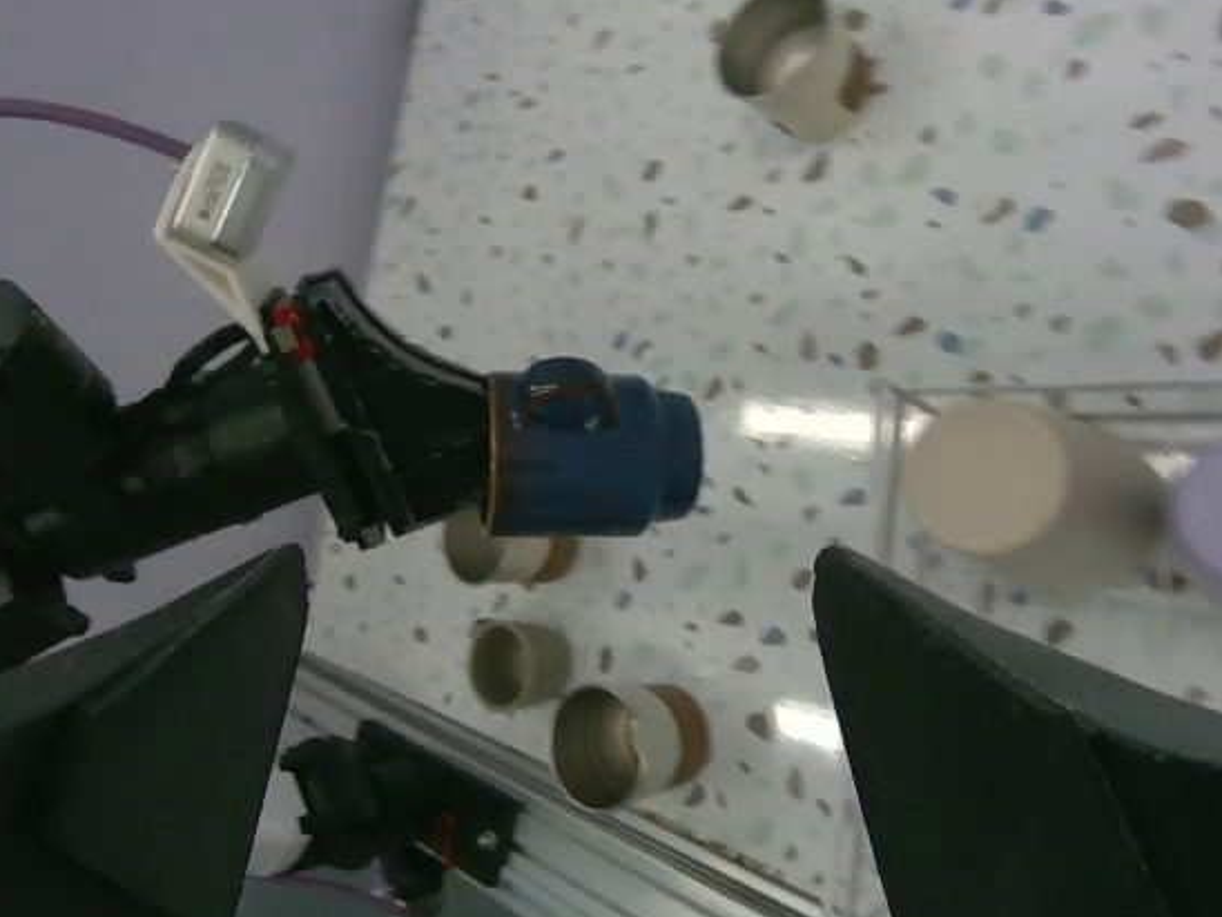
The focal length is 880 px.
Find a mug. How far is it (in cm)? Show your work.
Pixel: (596, 454)
Opposite edges: (491, 444), (701, 452)
Apparent size = sqrt((701 - 491)^2 + (452 - 444)^2) = 210 px
Actual size ≈ 8.0 cm
Distance from the camera = focal length * actual size / apparent size = 880 * 8.0 / 210 = 33.5 cm
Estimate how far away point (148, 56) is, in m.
0.77
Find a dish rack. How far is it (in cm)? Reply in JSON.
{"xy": [1169, 420], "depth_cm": 43.9}
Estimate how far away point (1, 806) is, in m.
0.07
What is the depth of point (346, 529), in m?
0.32
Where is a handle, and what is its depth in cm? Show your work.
Pixel: (565, 391)
Opposite edges: (513, 394), (614, 394)
Apparent size = 614 - 513 = 101 px
Actual size ≈ 3.6 cm
Distance from the camera = focal length * actual size / apparent size = 880 * 3.6 / 101 = 31.4 cm
